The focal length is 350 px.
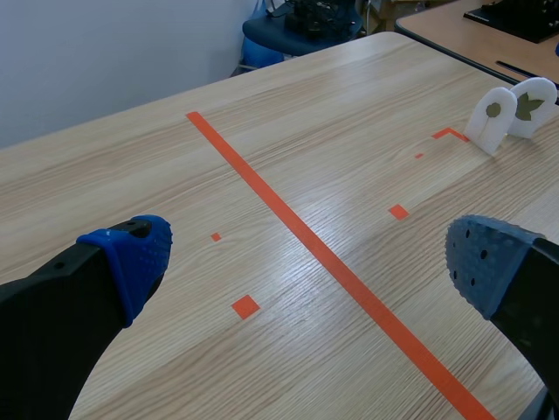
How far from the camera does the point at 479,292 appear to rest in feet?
0.323

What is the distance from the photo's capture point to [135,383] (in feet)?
0.918

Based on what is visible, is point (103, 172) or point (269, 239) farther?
point (103, 172)

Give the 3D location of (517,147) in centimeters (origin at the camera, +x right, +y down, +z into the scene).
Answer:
(35.3, -10.5, 51.0)

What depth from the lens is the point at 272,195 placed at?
42.5cm

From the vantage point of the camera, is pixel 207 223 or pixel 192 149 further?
pixel 192 149

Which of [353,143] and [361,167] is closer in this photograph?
[361,167]

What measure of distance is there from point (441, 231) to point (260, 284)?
0.719 feet

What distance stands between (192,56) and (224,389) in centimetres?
143.9

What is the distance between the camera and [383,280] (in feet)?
1.154

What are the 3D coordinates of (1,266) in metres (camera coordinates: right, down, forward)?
(-0.286, 0.050, 0.346)

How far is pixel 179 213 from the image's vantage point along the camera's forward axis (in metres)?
0.400

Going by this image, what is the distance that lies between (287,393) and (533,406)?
201 millimetres

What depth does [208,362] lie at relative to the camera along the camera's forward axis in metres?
0.293

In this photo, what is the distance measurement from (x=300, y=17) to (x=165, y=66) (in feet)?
2.105

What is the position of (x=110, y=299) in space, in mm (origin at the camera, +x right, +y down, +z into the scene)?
(-43, 21, 85)

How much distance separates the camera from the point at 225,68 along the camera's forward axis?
1.733 metres

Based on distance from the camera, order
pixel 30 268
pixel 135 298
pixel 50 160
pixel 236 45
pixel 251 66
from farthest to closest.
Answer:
pixel 251 66 → pixel 236 45 → pixel 50 160 → pixel 30 268 → pixel 135 298

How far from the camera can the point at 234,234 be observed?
384mm

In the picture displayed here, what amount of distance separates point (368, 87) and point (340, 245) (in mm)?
356

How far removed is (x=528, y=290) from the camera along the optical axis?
0.273 ft

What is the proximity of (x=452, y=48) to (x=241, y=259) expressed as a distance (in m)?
0.679

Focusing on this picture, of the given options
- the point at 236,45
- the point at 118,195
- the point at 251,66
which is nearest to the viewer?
the point at 118,195
